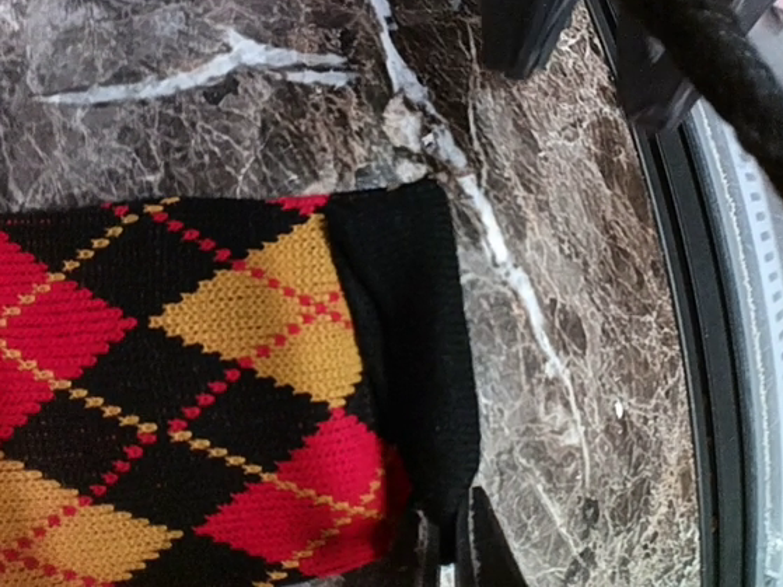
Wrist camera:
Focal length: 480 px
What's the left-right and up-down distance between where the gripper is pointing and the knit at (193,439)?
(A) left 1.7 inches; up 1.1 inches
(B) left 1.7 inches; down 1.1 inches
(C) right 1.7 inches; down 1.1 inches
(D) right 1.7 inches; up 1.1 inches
A

